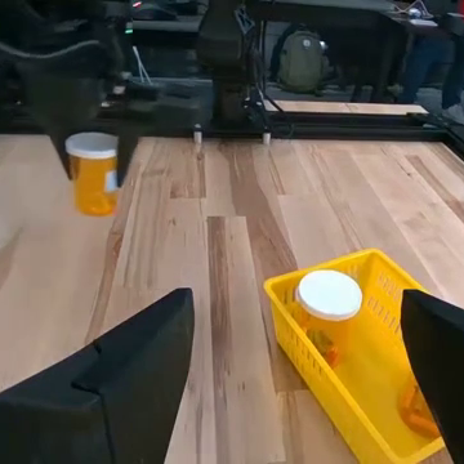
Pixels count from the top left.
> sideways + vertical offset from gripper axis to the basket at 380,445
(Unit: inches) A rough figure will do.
2 right / 5 down
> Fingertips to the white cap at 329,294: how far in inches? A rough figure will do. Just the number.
7
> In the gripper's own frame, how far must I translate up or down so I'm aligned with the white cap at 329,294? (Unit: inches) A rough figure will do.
3 down
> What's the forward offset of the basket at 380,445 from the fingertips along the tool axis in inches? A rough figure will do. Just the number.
3
